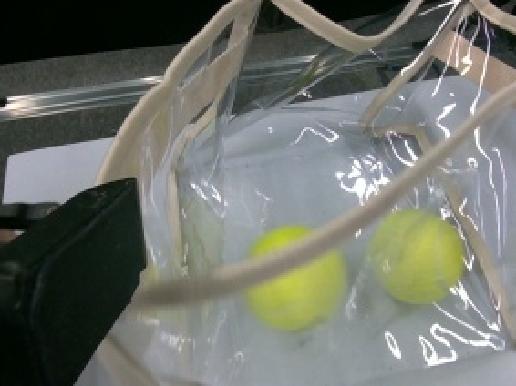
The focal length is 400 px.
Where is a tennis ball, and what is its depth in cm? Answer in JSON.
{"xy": [414, 250], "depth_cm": 28.2}
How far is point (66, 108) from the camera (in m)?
1.234
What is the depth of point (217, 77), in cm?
23.3
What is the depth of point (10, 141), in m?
1.162
